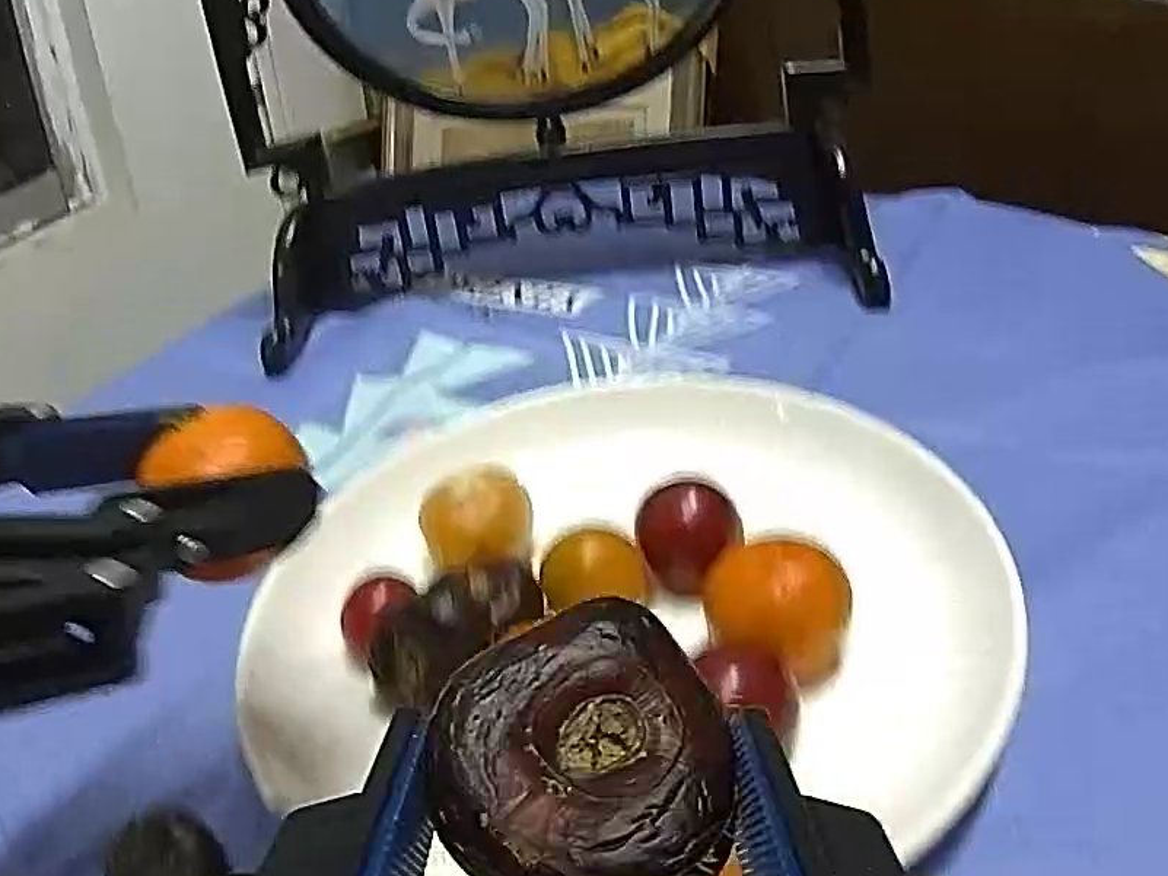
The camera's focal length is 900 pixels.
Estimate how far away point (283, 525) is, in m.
0.185
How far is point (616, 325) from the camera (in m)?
0.519
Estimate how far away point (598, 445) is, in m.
0.380
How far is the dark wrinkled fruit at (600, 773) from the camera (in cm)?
11.2
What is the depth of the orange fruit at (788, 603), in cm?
27.4
